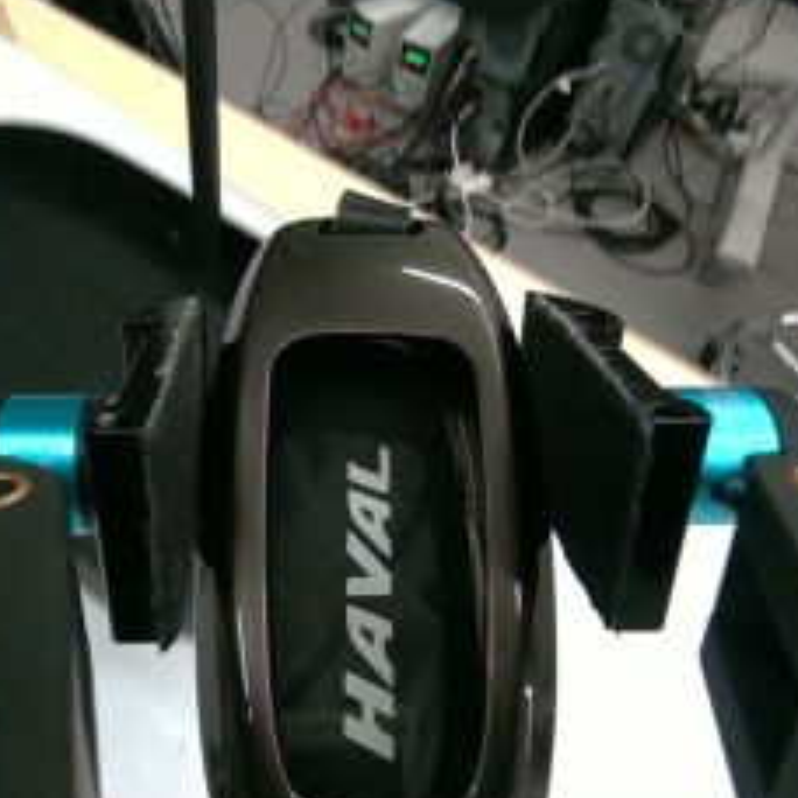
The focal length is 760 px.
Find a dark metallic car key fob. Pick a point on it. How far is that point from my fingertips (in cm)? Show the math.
Where the fingertips would meet: at (363, 457), depth ≈ 11.2 cm
Dark metallic car key fob: at (372, 589), depth ≈ 9.5 cm
Forward = object depth - fingertip depth = 9.5 - 11.2 = -1.7 cm
Right of the fingertips ≈ 0.0 cm
Down from the fingertips ≈ 1.5 cm
Distance = √(forward² + right² + down²) = √((-1.7)² + 0.0² + 1.5²) = 2.3 cm
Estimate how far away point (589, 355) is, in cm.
9.2
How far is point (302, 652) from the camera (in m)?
0.092
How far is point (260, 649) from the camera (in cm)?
9.1
